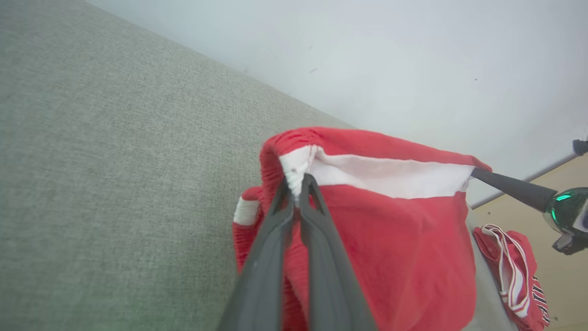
Looking at this photo, is pixel (98, 231) or pixel (159, 171) farther from where the picture was taken?
pixel (159, 171)
Looking at this photo, is pixel (498, 111) or pixel (53, 236) farther from where the picture was taken?
pixel (498, 111)
Looking at this photo, is pixel (515, 292) or pixel (60, 185) farther from where the picture was taken?
pixel (515, 292)
